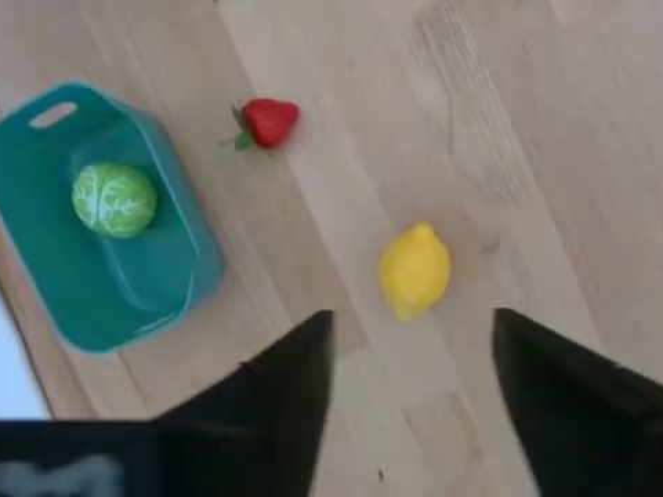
What's the camera depth reading for the spot at (381, 50)? -> 11.1 in
Distance of the spot at (479, 86) from the lens? -> 10.6 in
Kindly provide the distance between the spot at (247, 189) and the spot at (479, 86). -> 6.6 in
What depth does the camera see the spot at (344, 228) at? -> 12.0 in
how far apart the spot at (493, 89) and the spot at (381, 50) -> 2.9 in
Distance of the spot at (314, 207) relative to the spot at (297, 159)? -> 1.3 in
the camera and the spot at (297, 159) less than 30 in apart? (yes/no) -> Yes
Hey, which is nearer the camera, the spot at (247, 189) or the spot at (493, 89)? -> The spot at (493, 89)
